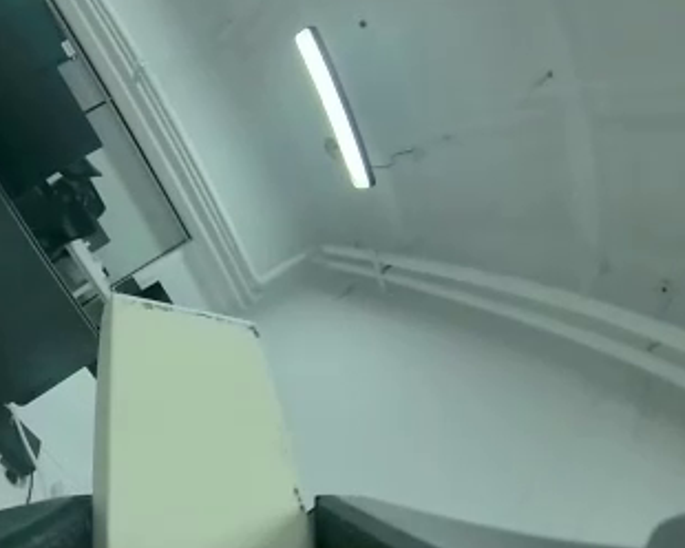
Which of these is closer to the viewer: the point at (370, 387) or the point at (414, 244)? The point at (370, 387)
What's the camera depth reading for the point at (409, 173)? Approximately 2.99 m
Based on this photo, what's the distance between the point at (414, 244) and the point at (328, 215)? Approximately 1.05 m
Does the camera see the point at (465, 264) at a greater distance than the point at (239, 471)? Yes
